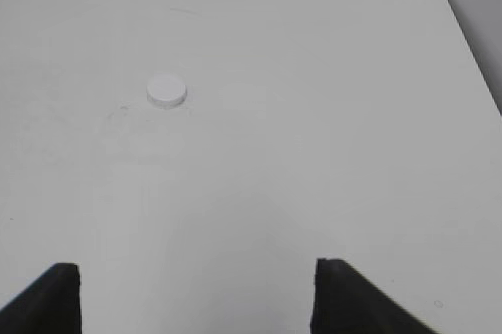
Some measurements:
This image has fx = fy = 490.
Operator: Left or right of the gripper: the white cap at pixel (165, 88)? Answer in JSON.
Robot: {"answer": "left"}
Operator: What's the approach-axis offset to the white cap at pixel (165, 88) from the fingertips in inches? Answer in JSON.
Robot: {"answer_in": 14.5}
